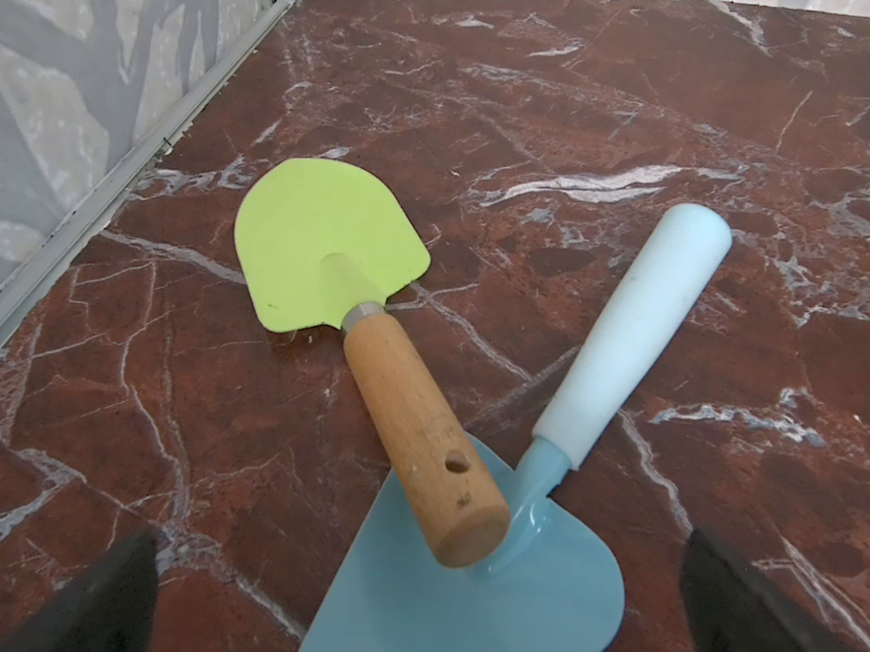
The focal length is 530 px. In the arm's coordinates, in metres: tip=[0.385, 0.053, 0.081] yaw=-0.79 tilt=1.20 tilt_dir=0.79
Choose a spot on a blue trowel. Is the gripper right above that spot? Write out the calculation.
Blue trowel: at (460, 616)
Where the gripper would land: (425, 618)
Offset right in the image ≈ 0.009 m
Offset up in the image ≈ 0.001 m
Image right, in the arm's axes = (cos(yaw), sin(yaw)) = (cos(-0.79), sin(-0.79)) = (0.704, -0.710)
Image up, in the arm's axes = (-sin(yaw), cos(yaw)) = (0.710, 0.704)
Move = offset right · image right + offset up · image up = 0.009 · (0.704, -0.710) + 0.001 · (0.710, 0.704) = (0.007, -0.006) m
Goal = tip + move = (0.385, 0.053) + (0.007, -0.006) = (0.392, 0.047) m
Distance to move = √(0.007² + (-0.006)²) = 0.009 m
Lined up (within 0.02 m)? 0.009 < 0.02, so yes
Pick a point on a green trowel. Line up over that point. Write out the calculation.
Green trowel: at (332, 245)
Where the gripper would land: (425, 618)
Offset right in the image ≈ -0.037 m
Offset up in the image ≈ 0.129 m
Image right, in the arm's axes = (cos(yaw), sin(yaw)) = (cos(-0.79), sin(-0.79)) = (0.704, -0.710)
Image up, in the arm's axes = (-sin(yaw), cos(yaw)) = (0.710, 0.704)
Move = offset right · image right + offset up · image up = -0.037 · (0.704, -0.710) + 0.129 · (0.710, 0.704) = (0.066, 0.117) m
Goal = tip + move = (0.385, 0.053) + (0.066, 0.117) = (0.451, 0.170) m
Distance to move = √(0.066² + 0.117²) = 0.134 m
Lined up before the move (within 0.02 m)? 0.134 ≥ 0.02, so no
